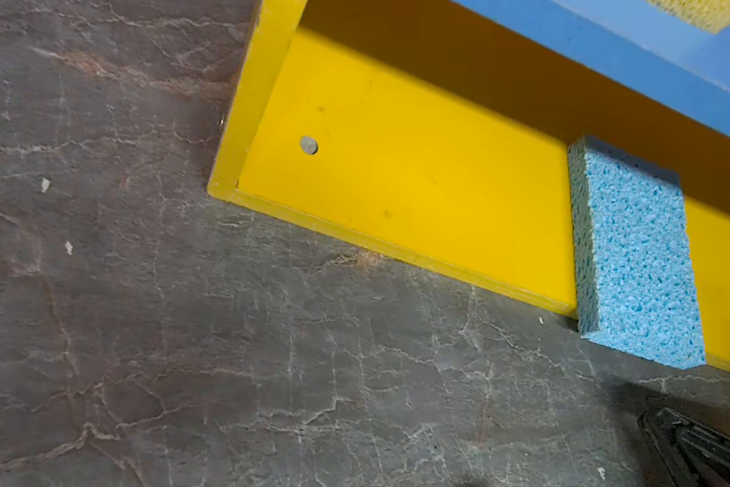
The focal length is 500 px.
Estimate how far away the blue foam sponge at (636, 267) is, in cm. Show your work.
Physical size: about 11.9 cm
Edge pixels: (629, 155), (643, 357)
Apparent size = sqrt((643 - 629)^2 + (357 - 155)^2) = 202 px
Distance from the camera = focal length * physical size / apparent size = 500 * 11.9 / 202 = 29.5 cm
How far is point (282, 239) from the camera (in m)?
0.248
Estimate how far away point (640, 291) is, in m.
0.280
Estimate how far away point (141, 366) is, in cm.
21.0
